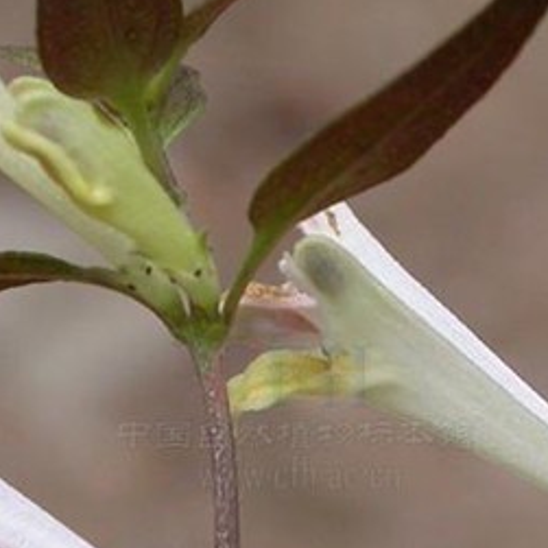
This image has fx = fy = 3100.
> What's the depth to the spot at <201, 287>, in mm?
123 mm
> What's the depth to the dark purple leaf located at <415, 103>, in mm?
118 mm
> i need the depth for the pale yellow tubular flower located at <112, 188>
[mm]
121 mm
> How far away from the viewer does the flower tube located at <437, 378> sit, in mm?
133 mm
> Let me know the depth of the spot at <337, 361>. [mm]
132 mm
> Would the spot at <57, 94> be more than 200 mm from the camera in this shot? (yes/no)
no
